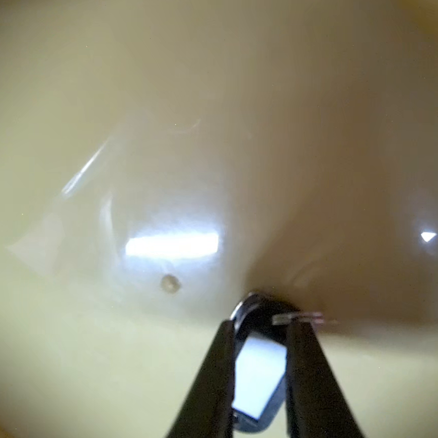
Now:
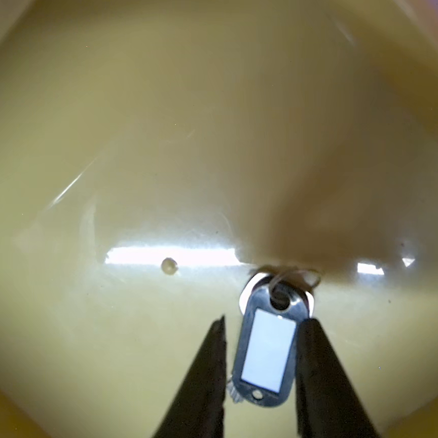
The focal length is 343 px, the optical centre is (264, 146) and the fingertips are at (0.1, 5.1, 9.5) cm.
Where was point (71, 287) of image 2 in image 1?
[64, 307]
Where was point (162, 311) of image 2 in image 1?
[166, 332]
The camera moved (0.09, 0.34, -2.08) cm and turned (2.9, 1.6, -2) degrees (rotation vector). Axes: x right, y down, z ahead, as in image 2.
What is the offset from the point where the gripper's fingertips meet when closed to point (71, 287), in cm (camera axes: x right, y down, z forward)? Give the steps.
Match in image 1: (64, 307)
Lens distortion: small
Corrected for the turn = (64, 307) rotated by (-2.9, -1.6, 2) degrees = (40, 324)
Parallax in y = 324 - 287 = 37 px
Pixels from centre = 324 - 146 = 178 px
Depth = (focal length × move down - pixels from centre × move ahead) / parallax = (343 × 0.34 - 178 × (-2.08)) / 37 = (116.62 - (-370.24)) / 37 = 486.86 / 37 = 13.2 cm
Right of the camera ≈ -7.4 cm
Down from the camera ≈ 5.1 cm
Offset = (right, down, depth) - fingertips = (-7.4, 5.1, 13.2) - (0.1, 5.1, 9.5) = (-7.5, 0.0, 3.7) cm
Between the fingers? no
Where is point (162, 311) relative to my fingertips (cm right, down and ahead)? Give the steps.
Match in image 1: (166, 332)
Lens distortion: small
Corrected for the turn = (166, 332) rotated by (-2.9, -1.6, 2) degrees = (145, 353)
Parallax in y = 353 - 311 = 42 px
Pixels from centre = 353 - 146 = 207 px
Depth = (focal length × move down - pixels from centre × move ahead) / parallax = (343 × 0.34 - 207 × (-2.08)) / 42 = (116.62 - (-430.56)) / 42 = 547.18 / 42 = 13.0 cm
Right of the camera ≈ -3.9 cm
Down from the camera ≈ 5.8 cm
Offset = (right, down, depth) - fingertips = (-3.9, 5.8, 13.0) - (0.1, 5.1, 9.5) = (-4.0, 0.7, 3.5) cm
Between the fingers? no
